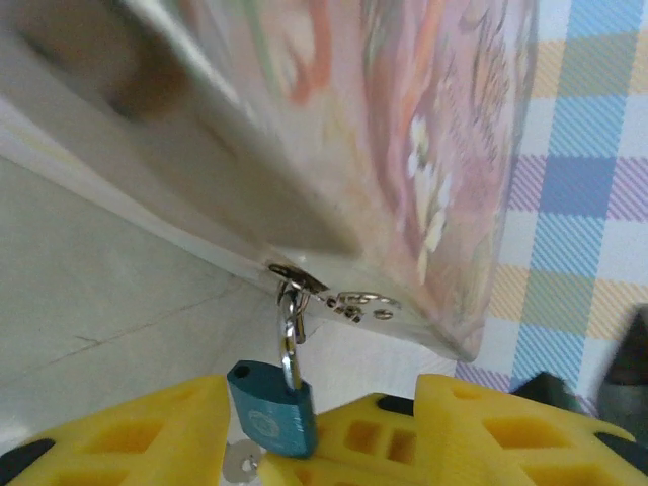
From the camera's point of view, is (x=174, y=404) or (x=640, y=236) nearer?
(x=174, y=404)

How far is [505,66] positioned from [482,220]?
5.7cm

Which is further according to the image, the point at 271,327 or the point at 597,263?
the point at 597,263

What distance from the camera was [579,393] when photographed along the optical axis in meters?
0.581

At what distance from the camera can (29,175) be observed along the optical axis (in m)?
0.096

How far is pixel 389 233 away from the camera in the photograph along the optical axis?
0.073m

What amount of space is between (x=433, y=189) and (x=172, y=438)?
0.234 feet

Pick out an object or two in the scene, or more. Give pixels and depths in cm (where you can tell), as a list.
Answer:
- padlock (271, 410): 10.9 cm
- hasp (296, 278)

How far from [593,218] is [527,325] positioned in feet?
0.613

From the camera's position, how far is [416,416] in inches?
3.61

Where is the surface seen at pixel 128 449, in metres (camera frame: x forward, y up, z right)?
(0.071, -0.037, -0.034)

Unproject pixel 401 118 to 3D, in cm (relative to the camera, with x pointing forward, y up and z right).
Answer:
(7.0, 2.2, 1.5)

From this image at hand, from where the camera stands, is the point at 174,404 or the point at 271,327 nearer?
the point at 174,404

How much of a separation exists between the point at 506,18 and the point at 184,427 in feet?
0.502

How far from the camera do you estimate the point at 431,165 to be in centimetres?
8.7

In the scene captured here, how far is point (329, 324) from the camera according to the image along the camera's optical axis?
0.785ft

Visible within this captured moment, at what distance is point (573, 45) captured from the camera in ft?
1.938

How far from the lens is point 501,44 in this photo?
13.1 centimetres
